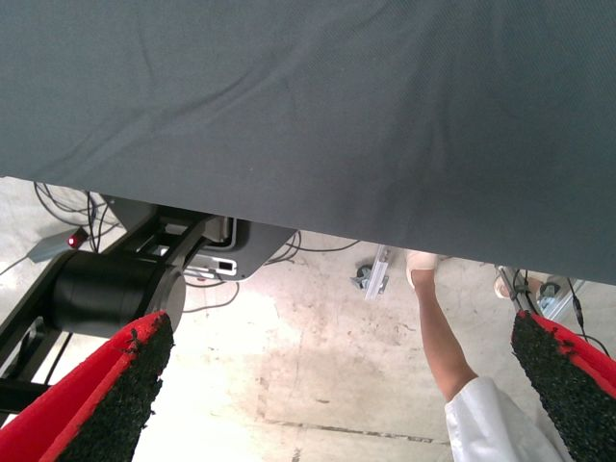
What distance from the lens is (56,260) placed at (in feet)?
1.704

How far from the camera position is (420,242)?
10.26 inches

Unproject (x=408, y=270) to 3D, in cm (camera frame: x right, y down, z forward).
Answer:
(35.2, 12.1, 136.4)

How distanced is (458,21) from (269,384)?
6.358ft

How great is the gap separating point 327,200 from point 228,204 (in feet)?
0.219

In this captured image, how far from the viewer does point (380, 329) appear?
160.3 cm

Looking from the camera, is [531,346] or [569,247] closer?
[531,346]

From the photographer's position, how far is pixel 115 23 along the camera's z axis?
0.612 ft

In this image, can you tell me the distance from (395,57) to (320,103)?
4.5 cm

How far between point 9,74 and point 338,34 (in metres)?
0.183

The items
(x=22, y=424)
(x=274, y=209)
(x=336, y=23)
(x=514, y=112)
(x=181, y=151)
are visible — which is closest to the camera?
(x=22, y=424)

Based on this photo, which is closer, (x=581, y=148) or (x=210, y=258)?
(x=581, y=148)

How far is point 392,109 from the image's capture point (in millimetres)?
207

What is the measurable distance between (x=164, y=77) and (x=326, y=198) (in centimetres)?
11.8

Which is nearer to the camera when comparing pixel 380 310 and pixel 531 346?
pixel 531 346

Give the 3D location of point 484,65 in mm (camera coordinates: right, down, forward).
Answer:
(89, -89, 190)

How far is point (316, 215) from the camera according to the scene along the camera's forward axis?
25.2 cm

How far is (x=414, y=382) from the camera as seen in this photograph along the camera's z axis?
1.845 m

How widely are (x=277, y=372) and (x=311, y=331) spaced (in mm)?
354

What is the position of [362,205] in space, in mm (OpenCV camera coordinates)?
(33, -21, 246)

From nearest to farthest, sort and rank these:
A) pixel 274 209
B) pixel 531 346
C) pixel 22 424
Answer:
pixel 22 424
pixel 531 346
pixel 274 209

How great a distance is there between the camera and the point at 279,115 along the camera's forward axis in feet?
0.696

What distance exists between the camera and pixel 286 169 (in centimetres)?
23.3
